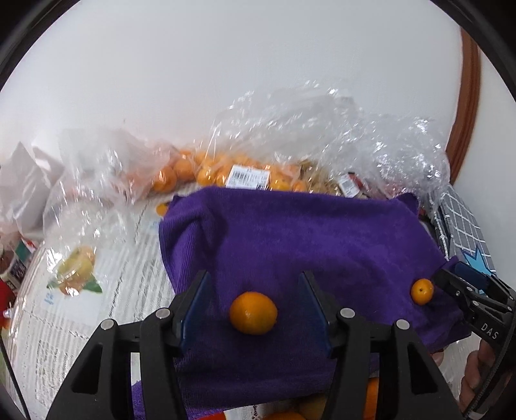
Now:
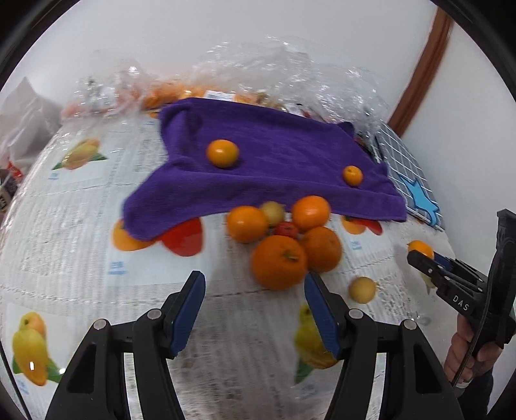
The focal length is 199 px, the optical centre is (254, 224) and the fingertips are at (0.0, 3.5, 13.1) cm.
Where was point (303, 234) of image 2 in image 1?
out of view
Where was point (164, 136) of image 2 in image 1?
[168, 267]
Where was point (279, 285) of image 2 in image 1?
out of view
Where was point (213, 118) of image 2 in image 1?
[241, 218]
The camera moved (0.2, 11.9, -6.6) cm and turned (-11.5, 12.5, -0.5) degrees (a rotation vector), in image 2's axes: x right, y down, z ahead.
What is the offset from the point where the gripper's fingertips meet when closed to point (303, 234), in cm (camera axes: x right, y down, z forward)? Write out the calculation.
Same point in image 1: out of view, so can't triangulate
Estimated depth ≈ 17.4 cm
Right of the camera = (x − centre x) × depth / focal length = (303 − 254) × 17.4 / 199 = 4.3 cm
Down from the camera = (y − centre y) × depth / focal length = (234 − 224) × 17.4 / 199 = 0.9 cm
From the fingertips = (right, down, depth) − fingertips = (4.3, 0.9, 17.4) − (0.0, 3.5, 13.1) = (4.3, -2.6, 4.3) cm
Would closing now pinch that exact spot? no
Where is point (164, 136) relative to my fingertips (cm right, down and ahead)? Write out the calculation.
Same point in image 1: (168, 267)
Lens distortion: too large to triangulate
Estimated depth ≈ 21.7 cm
Right of the camera ≈ -11.5 cm
Down from the camera ≈ -11.1 cm
From the fingertips = (right, down, depth) − fingertips = (-11.5, -11.1, 21.7) − (0.0, 3.5, 13.1) = (-11.5, -14.6, 8.6) cm
Would closing now pinch that exact spot? no
